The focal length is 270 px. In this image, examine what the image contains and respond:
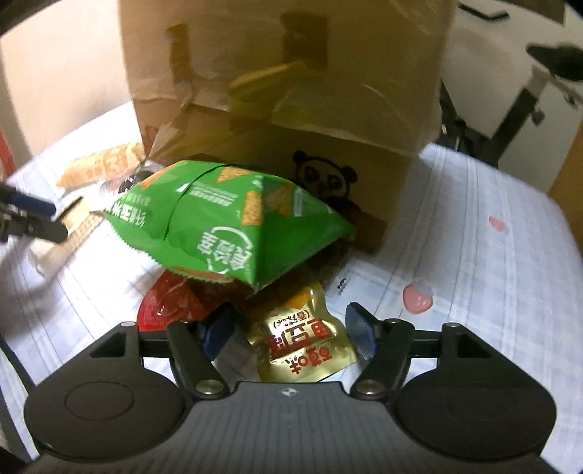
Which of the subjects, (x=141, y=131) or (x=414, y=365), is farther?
(x=141, y=131)

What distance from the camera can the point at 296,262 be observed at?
141mm

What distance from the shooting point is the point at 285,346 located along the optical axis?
12.9 centimetres

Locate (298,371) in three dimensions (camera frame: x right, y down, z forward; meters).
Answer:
(0.006, 0.063, 0.123)

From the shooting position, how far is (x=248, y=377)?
0.132 metres

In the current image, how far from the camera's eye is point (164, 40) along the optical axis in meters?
0.166

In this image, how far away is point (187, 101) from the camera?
0.198 m

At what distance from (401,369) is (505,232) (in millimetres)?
270

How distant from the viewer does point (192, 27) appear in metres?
0.145

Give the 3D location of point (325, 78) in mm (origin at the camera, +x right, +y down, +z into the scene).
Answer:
(21, -94, 133)

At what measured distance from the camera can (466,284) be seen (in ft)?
0.610

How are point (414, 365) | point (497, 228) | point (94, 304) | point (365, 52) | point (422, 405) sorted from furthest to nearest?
point (497, 228) → point (94, 304) → point (414, 365) → point (365, 52) → point (422, 405)

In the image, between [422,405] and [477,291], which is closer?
[422,405]

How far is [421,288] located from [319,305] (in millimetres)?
95

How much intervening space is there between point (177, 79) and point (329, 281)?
207 mm

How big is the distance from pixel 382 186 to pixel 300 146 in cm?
6.1

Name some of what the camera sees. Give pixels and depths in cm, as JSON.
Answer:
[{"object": "green chip bag", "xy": [233, 222], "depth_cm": 11.4}, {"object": "small gold foil pouch", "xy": [302, 343], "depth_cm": 12.9}]

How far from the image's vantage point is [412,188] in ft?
0.890
